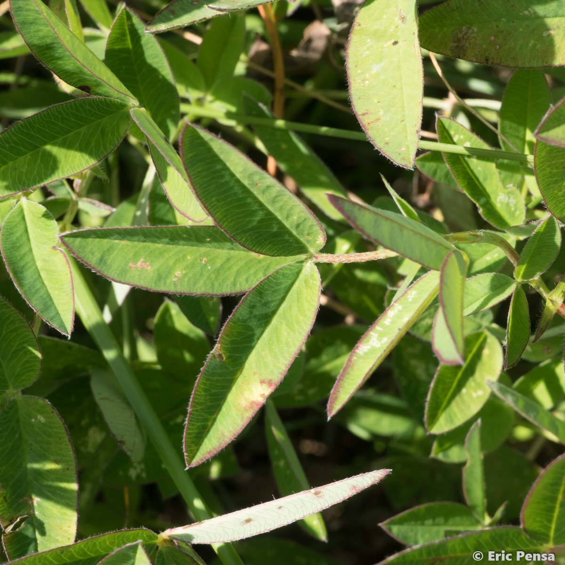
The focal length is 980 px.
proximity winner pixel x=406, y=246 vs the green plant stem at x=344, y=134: Pixel x=406, y=246.
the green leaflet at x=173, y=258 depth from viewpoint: 6.2 inches.
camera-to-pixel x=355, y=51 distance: 6.5 inches.
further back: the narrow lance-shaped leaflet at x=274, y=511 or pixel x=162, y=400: Pixel x=162, y=400.
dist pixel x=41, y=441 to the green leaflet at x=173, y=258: 1.7 inches.
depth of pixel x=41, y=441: 6.7 inches.
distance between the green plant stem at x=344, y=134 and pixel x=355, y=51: 1.1 inches.
